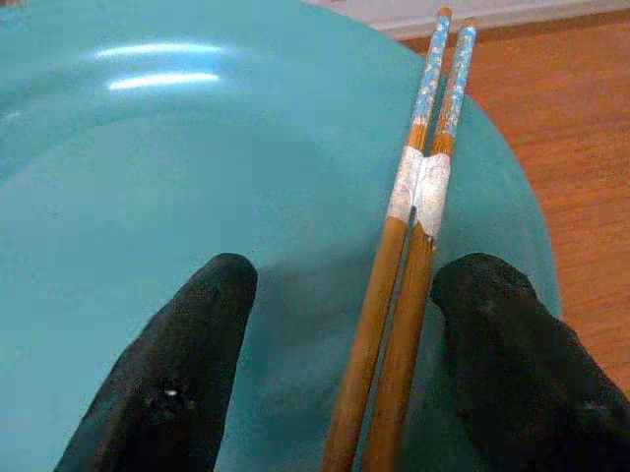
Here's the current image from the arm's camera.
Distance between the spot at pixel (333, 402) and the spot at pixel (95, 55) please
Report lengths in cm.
14.5 centimetres
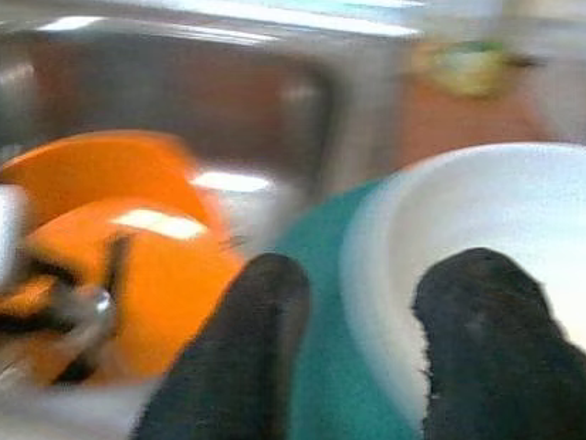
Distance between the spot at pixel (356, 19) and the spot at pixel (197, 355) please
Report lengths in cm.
51.2 centimetres
